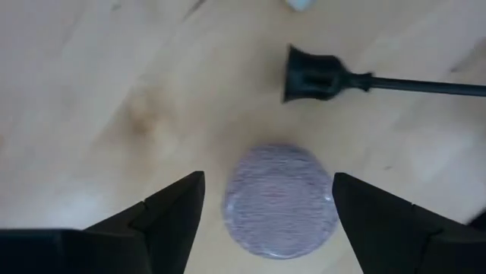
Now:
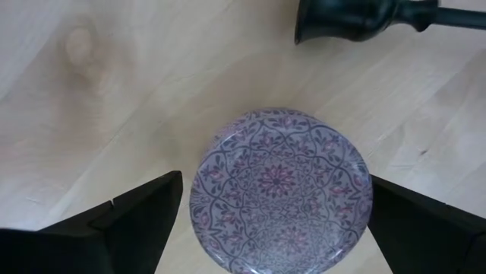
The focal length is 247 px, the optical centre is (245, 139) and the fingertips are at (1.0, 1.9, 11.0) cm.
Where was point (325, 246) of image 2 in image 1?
[313, 233]
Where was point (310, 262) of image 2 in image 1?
[304, 244]
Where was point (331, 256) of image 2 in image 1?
[318, 240]
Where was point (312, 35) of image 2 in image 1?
[294, 98]
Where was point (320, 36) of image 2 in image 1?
[299, 98]
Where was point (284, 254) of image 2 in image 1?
[286, 240]
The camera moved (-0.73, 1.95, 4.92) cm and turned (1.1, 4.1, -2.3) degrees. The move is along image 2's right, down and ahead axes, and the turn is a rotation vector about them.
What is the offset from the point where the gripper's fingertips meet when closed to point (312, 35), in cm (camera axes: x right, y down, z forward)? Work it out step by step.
Same point in image 1: (294, 98)
Lens distortion: small
Without the rotation = (294, 98) rotated by (-1.1, -4.1, 2.3) degrees = (277, 105)
Disparity in y = 105 - 35 = 70 px
Pixels from centre = 105 - 139 = -34 px
Depth = (focal length · move down - pixels from centre · move ahead) / disparity = (247 · 1.95 - (-34) · 4.92) / 70 = (481.65 - (-167.28)) / 70 = 648.93 / 70 = 9.3 cm
Right of the camera = (x - centre x) · depth / focal length = (312 - 245) · 9.3 / 247 = 2.5 cm
Down from the camera = (y - centre y) · depth / focal length = (35 - 139) · 9.3 / 247 = -3.9 cm
From the fingertips = (right, down, depth) - fingertips = (2.5, -3.9, 9.3) - (1.0, 1.9, 11.0) = (1.5, -5.8, -1.7) cm
Would the fingertips close on that exact spot? no
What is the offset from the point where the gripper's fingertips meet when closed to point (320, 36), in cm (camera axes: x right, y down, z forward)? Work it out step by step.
Same point in image 1: (299, 98)
Lens distortion: small
Without the rotation = (299, 98) rotated by (-1.1, -4.1, 2.3) degrees = (282, 105)
Disparity in y = 105 - 36 = 69 px
Pixels from centre = 105 - 139 = -34 px
Depth = (focal length · move down - pixels from centre · move ahead) / disparity = (247 · 1.95 - (-34) · 4.92) / 69 = (481.65 - (-167.28)) / 69 = 648.93 / 69 = 9.4 cm
Right of the camera = (x - centre x) · depth / focal length = (320 - 245) · 9.4 / 247 = 2.9 cm
Down from the camera = (y - centre y) · depth / focal length = (36 - 139) · 9.4 / 247 = -3.9 cm
From the fingertips = (right, down, depth) - fingertips = (2.9, -3.9, 9.4) - (1.0, 1.9, 11.0) = (1.9, -5.8, -1.6) cm
Would the fingertips close on that exact spot? no
